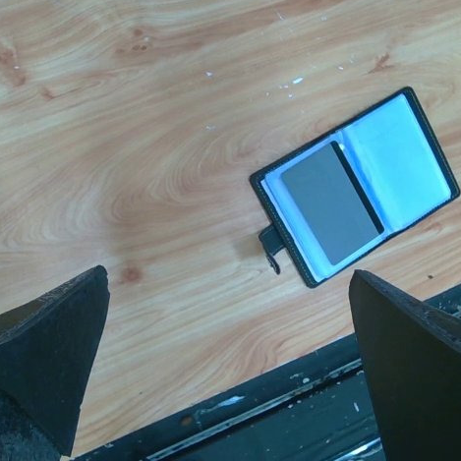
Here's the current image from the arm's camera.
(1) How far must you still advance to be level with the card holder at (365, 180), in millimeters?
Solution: Projected onto the approach axis, the distance from the fingertips to the card holder at (365, 180) comes to 165 millimeters.
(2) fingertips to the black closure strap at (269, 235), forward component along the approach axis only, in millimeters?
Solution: In the pointing direction, the distance still to close between the jaws and the black closure strap at (269, 235) is 126 millimeters.
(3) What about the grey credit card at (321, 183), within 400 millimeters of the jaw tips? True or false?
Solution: True.
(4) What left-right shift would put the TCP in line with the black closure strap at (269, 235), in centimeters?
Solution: The lateral shift required before the jaws line up with the black closure strap at (269, 235) is 3.0 centimeters to the right.
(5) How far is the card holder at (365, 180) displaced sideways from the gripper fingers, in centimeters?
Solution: To line the gripper up with the card holder at (365, 180), it needs to move 10.7 centimeters to the right.
